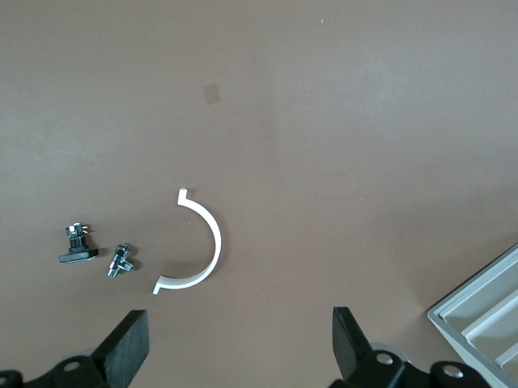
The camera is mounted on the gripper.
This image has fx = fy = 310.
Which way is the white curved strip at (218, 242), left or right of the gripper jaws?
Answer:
left
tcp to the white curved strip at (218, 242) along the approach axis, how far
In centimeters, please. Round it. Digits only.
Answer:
39
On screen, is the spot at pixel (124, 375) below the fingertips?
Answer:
yes
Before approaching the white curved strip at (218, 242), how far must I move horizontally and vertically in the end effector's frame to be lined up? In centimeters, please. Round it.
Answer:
7 to the left, then 5 down
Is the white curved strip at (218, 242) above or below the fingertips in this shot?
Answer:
above
